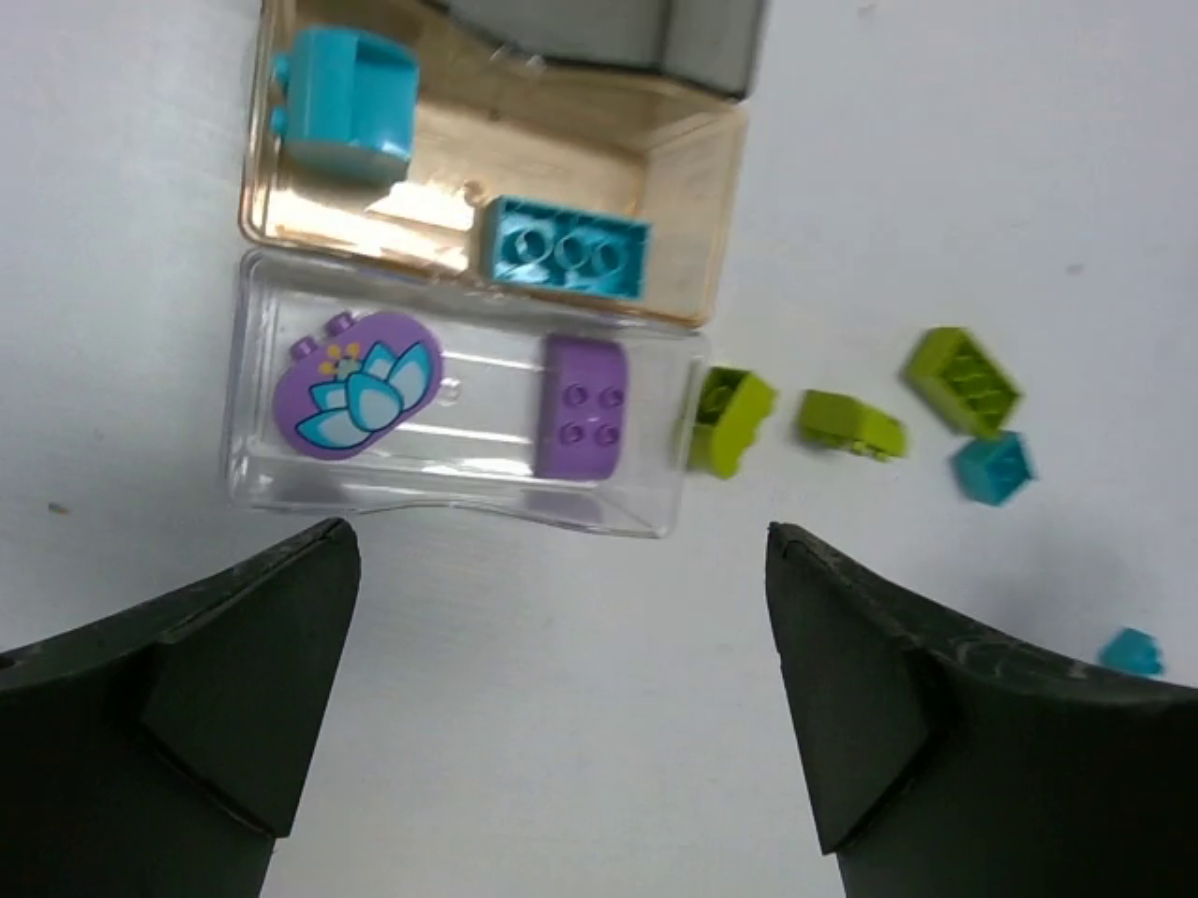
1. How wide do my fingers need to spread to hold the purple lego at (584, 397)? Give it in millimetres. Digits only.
36
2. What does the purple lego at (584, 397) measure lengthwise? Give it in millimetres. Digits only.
59
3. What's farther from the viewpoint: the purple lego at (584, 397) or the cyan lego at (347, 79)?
purple lego
